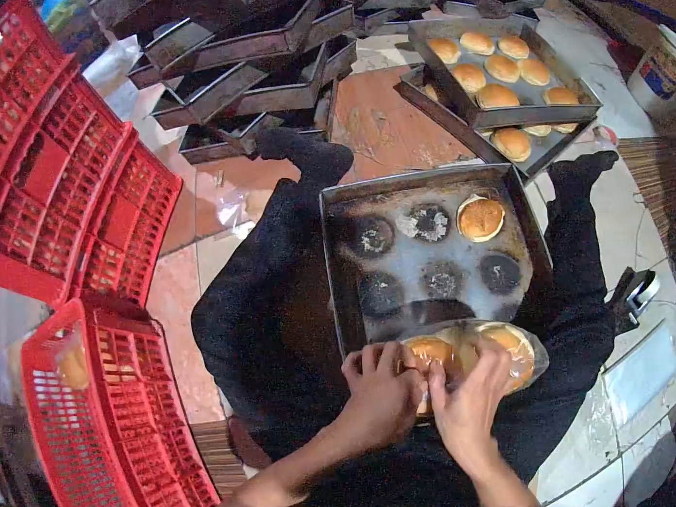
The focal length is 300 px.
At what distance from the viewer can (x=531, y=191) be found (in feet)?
1.886

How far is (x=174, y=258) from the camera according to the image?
25.56 inches

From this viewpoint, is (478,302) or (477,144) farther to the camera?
(477,144)

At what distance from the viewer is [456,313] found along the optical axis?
1.685 feet

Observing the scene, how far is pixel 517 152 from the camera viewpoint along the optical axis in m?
0.591

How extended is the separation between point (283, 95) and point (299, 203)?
0.242 metres

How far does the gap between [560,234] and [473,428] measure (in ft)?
1.555

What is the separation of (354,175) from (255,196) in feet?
0.729

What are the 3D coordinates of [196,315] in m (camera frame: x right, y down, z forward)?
(-0.220, 0.090, 0.423)

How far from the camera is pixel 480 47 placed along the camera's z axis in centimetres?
65.7

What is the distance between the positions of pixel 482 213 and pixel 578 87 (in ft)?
1.825

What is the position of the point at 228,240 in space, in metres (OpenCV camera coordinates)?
(-0.243, -0.031, 0.639)

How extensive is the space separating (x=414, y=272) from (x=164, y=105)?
2.356ft

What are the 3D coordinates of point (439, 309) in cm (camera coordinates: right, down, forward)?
(18.2, 10.2, 51.8)

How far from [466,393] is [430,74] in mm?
745

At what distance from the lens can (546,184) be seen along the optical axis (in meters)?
0.572

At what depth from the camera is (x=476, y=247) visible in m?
0.543

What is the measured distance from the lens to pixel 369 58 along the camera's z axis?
2.655 ft

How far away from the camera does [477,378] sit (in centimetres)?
25.9
